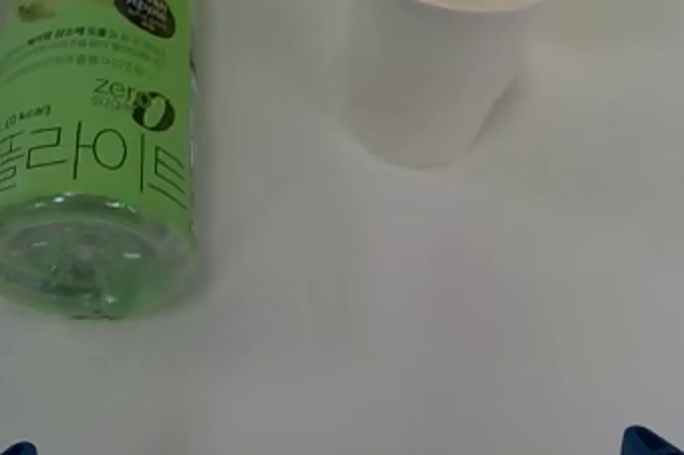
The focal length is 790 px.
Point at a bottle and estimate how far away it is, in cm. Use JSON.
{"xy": [83, 172], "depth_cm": 19.9}
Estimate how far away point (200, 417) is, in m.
0.231
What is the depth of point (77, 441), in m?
0.224
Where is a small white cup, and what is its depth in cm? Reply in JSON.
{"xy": [439, 51], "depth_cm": 23.6}
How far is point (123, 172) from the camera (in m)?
0.203
